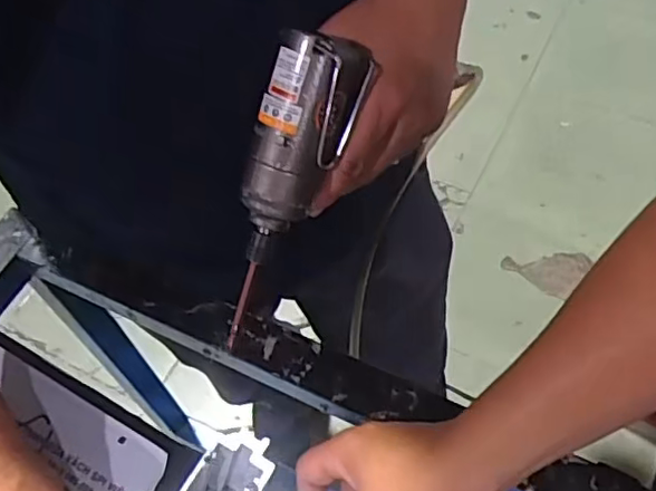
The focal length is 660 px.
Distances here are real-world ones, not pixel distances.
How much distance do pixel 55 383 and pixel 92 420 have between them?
43 mm

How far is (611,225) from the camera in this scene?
1.567 meters

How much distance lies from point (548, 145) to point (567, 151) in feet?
0.168

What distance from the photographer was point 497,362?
1425 millimetres

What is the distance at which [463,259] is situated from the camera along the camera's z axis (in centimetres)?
149.9

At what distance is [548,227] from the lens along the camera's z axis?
155.7 cm

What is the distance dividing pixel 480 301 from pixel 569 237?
0.281 meters

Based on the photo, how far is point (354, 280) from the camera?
74.1 centimetres

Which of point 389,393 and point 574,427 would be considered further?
point 389,393

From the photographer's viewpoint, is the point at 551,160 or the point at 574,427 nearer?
the point at 574,427

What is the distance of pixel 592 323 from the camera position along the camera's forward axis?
1.084 ft

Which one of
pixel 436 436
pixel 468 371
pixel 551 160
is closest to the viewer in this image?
pixel 436 436

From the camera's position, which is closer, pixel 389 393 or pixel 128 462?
pixel 128 462

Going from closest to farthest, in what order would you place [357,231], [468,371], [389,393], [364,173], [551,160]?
[364,173]
[389,393]
[357,231]
[468,371]
[551,160]

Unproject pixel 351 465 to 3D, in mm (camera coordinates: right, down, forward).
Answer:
(15, 135, 405)

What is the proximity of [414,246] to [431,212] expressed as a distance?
44 mm

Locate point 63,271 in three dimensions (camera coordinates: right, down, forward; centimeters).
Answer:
(-24.8, 2.5, 62.1)

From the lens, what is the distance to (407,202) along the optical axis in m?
0.738

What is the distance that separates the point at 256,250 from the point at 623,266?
21.6 cm

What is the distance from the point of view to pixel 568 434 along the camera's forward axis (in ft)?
1.128

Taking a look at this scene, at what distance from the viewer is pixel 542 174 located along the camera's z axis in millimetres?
1646

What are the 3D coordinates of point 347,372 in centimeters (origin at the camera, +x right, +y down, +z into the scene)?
(1.6, 10.4, 54.4)
